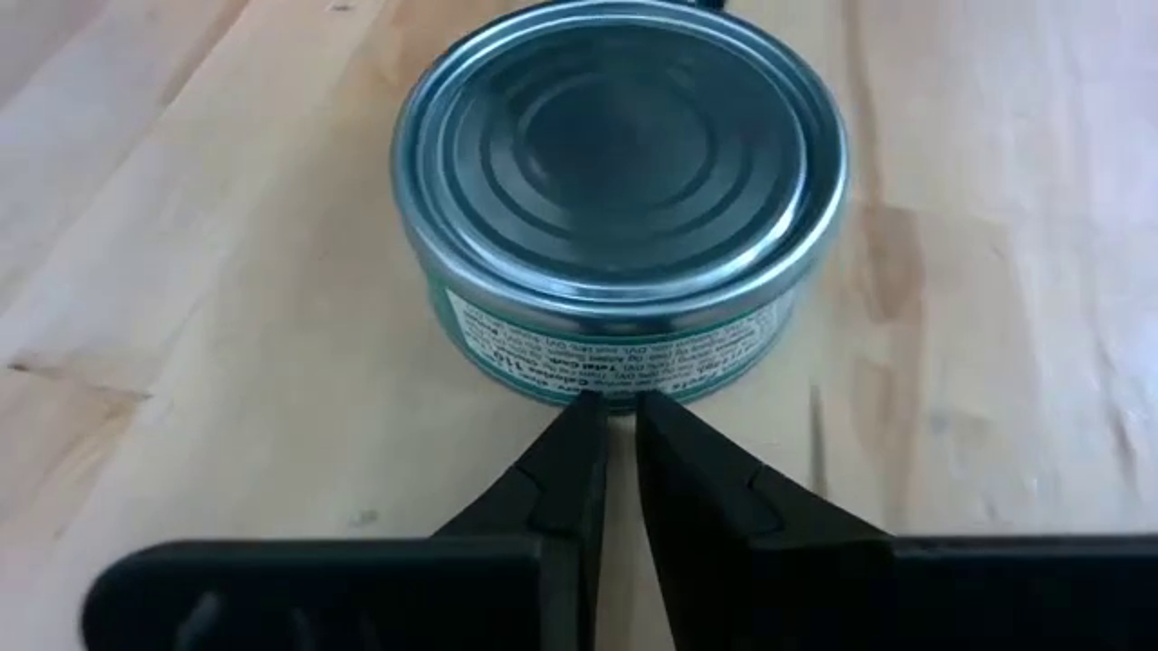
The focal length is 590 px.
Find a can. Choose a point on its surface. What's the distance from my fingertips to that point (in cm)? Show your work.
Where the fingertips would meet: at (632, 421), depth ≈ 10.9 cm
Can: at (621, 152), depth ≈ 10.3 cm
Forward = object depth − fingertip depth = 10.3 − 10.9 = -0.6 cm
Right of the fingertips ≈ -0.2 cm
Down from the fingertips ≈ -4.8 cm
Straight-line distance = √(forward² + right² + down²) = √((-0.6)² + (-0.2)² + (-4.8)²) = 4.8 cm
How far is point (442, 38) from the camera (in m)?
0.190
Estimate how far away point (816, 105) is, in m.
0.105
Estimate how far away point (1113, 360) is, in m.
0.122
